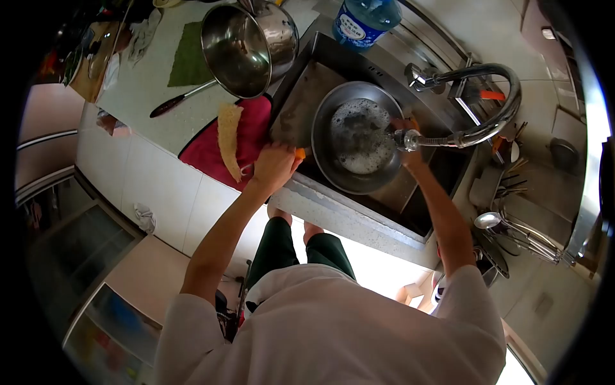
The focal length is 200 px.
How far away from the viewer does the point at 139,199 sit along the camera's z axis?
1.132 meters

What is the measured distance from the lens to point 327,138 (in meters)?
0.617

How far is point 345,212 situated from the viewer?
0.534 m

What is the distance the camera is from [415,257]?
615 mm

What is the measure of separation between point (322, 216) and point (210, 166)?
0.322m

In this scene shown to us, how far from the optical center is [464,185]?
1.869 feet

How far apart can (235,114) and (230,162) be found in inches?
4.33

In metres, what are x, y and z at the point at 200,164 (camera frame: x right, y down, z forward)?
(-0.289, -0.057, 0.435)

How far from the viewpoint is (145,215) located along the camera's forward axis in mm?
1177

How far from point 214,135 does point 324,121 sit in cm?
32.8

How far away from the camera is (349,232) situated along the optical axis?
553mm

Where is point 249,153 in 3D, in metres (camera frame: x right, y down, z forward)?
(-0.158, -0.079, 0.452)

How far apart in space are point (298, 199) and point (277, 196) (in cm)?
5.6

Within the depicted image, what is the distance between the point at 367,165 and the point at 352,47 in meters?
0.393

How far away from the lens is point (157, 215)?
1.213 metres

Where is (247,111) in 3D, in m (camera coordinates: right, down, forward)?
(-0.162, -0.179, 0.427)

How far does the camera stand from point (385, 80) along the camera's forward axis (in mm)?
495
